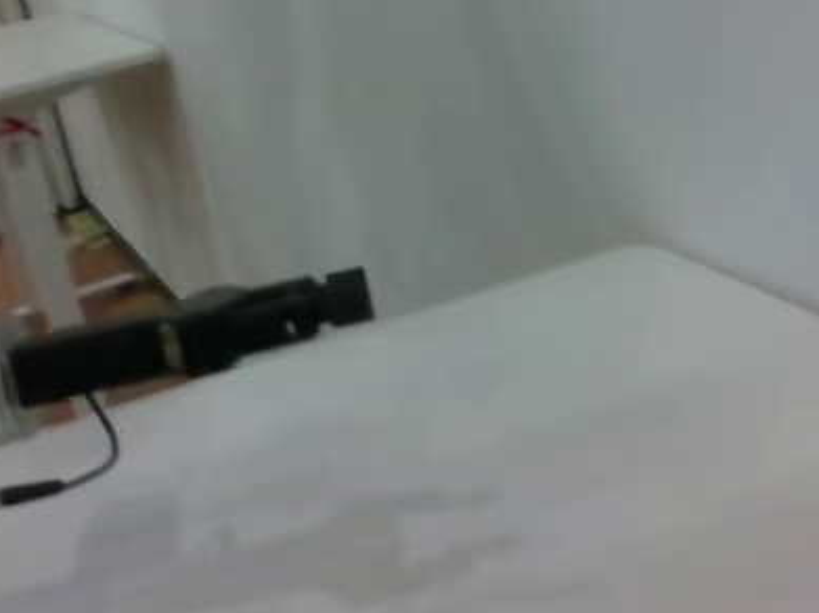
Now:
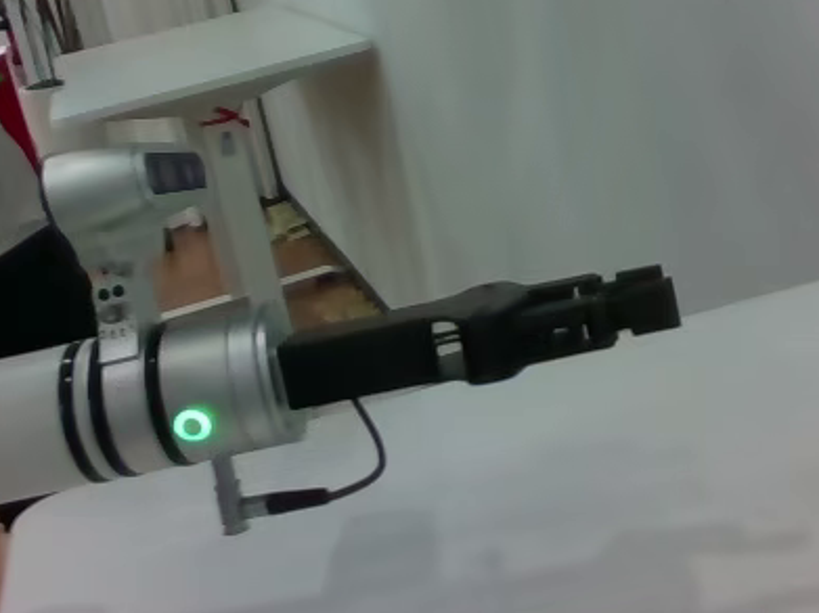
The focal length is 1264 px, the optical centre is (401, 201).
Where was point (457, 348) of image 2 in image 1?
[177, 345]
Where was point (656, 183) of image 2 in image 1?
[417, 186]
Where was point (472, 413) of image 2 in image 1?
[222, 406]
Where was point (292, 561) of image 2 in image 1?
[41, 551]
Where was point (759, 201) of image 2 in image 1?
[501, 202]
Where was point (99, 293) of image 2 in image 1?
out of view
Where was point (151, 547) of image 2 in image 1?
out of view
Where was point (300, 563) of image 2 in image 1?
[49, 552]
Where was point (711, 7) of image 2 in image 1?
[453, 24]
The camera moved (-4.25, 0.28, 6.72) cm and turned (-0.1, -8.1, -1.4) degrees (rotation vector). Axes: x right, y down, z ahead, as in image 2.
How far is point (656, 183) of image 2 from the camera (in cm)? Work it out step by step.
Same point in image 1: (417, 186)
Lens distortion: small
Without the rotation = (417, 186) rotated by (0.1, 8.1, 1.4) degrees = (598, 186)
Shift in x = 598 - 656 = -58 px
Pixels from centre = 598 - 401 = 197 px
Depth = (focal length * move right - pixels from centre * move ahead) / shift = (1264 * (-4.25) - 197 * 6.72) / (-58) = (-5372 - 1323.84) / (-58) = -6695.84 / (-58) = 115.4 cm
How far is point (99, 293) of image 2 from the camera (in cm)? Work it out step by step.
Same point in image 1: out of view, so can't triangulate
Depth ≈ 47.9 cm
